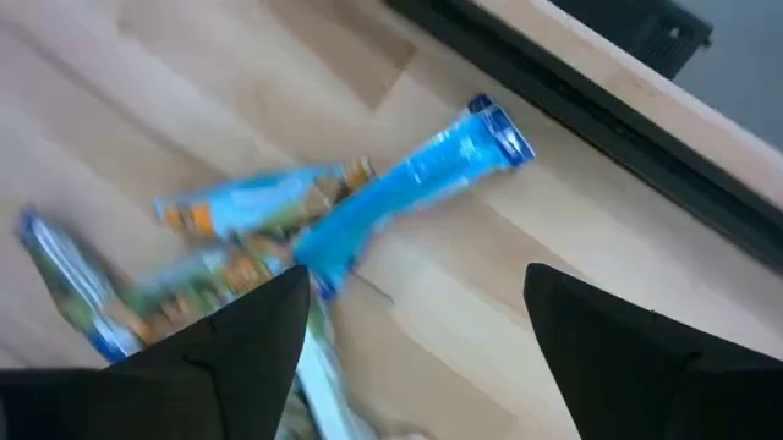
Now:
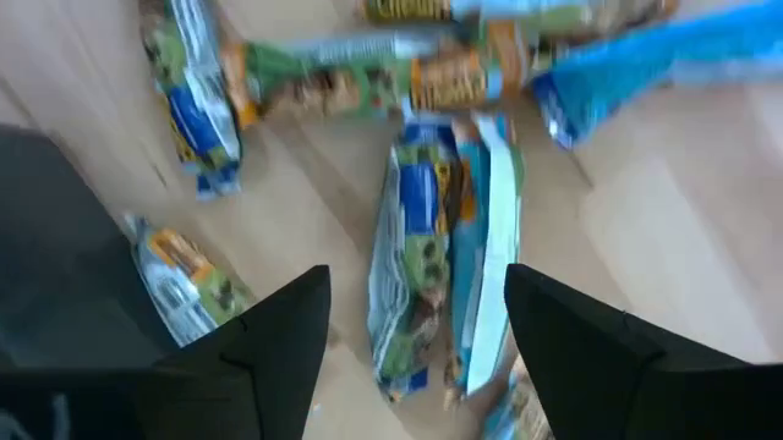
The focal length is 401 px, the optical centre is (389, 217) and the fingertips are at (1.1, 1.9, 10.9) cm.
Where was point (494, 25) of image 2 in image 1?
[249, 237]
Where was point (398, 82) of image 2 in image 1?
[219, 284]
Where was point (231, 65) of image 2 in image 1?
[119, 305]
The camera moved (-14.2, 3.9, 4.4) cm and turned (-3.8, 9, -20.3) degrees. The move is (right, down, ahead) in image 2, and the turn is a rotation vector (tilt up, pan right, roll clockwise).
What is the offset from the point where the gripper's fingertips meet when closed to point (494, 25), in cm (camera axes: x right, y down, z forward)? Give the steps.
Same point in image 1: (249, 237)
Lens distortion: small
Without the rotation = (249, 237) rotated by (3.8, -9, 20.3) degrees = (181, 146)
Shift in x = 181 - 494 = -313 px
Pixels from centre = 181 - 389 = -208 px
Depth = (focal length * move right - pixels from centre * move ahead) / shift = (401 * (-14.2) - (-208) * 4.4) / (-313) = (-5694.2 - (-915.2)) / (-313) = -4779 / (-313) = 15.3 cm
Right of the camera = (x - centre x) * depth / focal length = (494 - 389) * 15.3 / 401 = 4.0 cm
Down from the camera = (y - centre y) * depth / focal length = (25 - 217) * 15.3 / 401 = -7.3 cm
From the fingertips = (right, down, depth) - fingertips = (4.0, -7.3, 15.3) - (1.1, 1.9, 10.9) = (2.9, -9.2, 4.4) cm
Would closing now pinch that exact spot? no
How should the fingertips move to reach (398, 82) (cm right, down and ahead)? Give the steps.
Same point in image 1: (219, 284)
Lens distortion: small
Without the rotation = (219, 284) rotated by (3.8, -9, 20.3) degrees = (131, 182)
Shift in x = 131 - 398 = -267 px
Pixels from centre = 131 - 389 = -258 px
Depth = (focal length * move right - pixels from centre * move ahead) / shift = (401 * (-14.2) - (-258) * 4.4) / (-267) = (-5694.2 - (-1135.2)) / (-267) = -4559 / (-267) = 17.1 cm
Right of the camera = (x - centre x) * depth / focal length = (398 - 389) * 17.1 / 401 = 0.4 cm
Down from the camera = (y - centre y) * depth / focal length = (82 - 217) * 17.1 / 401 = -5.8 cm
From the fingertips = (right, down, depth) - fingertips = (0.4, -5.8, 17.1) - (1.1, 1.9, 10.9) = (-0.7, -7.7, 6.2) cm
Would closing now pinch that exact spot? no
